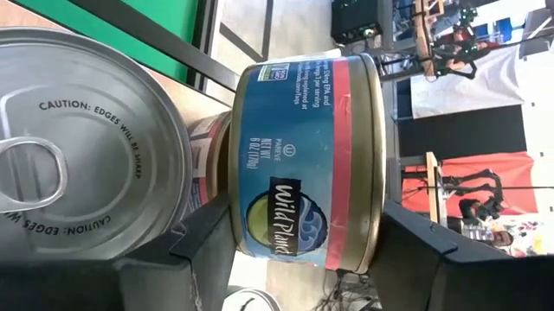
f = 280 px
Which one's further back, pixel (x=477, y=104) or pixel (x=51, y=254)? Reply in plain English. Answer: That would be pixel (x=477, y=104).
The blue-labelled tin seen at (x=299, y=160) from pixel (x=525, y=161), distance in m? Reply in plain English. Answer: It comes to 4.602 m.
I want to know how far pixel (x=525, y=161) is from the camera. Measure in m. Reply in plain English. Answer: I'd estimate 3.477 m.
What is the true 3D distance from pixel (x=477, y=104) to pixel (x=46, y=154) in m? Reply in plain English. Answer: Looks like 4.710 m.
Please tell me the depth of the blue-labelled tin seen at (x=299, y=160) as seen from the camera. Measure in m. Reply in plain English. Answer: That's 0.082 m.
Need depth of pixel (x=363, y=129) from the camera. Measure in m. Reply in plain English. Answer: Close to 0.080 m.
